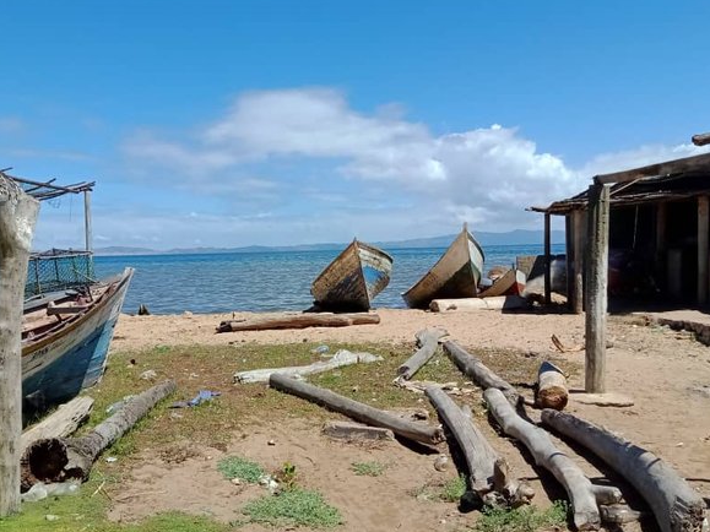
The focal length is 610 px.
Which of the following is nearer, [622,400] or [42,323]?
[622,400]

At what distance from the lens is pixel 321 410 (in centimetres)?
750

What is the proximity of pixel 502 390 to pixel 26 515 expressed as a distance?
219 inches

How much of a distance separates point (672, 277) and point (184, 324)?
1305 centimetres

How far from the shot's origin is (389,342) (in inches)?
487

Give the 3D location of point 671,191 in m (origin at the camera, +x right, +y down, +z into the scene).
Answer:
(7.62, -1.78, 15.08)

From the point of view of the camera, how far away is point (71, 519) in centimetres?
434

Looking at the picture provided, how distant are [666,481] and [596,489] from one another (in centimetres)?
48

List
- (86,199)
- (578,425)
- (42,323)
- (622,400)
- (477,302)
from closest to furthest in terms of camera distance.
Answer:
(578,425)
(622,400)
(42,323)
(86,199)
(477,302)

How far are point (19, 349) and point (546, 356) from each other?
340 inches

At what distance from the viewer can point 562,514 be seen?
177 inches

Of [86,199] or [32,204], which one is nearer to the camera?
[32,204]

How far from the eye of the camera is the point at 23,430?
658 cm

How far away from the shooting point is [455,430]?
609 centimetres

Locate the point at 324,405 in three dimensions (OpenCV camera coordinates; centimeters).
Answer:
(-39, 175, 761)

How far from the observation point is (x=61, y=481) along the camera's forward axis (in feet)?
16.5

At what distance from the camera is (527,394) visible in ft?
26.6

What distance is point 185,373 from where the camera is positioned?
31.6 ft

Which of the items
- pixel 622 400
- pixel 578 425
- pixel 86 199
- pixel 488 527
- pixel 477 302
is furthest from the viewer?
pixel 477 302

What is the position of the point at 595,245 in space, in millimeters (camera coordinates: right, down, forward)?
(2942, -242, 7611)

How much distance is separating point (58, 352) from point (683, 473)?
676cm

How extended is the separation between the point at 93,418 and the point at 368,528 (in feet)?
13.8

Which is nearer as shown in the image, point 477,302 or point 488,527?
point 488,527
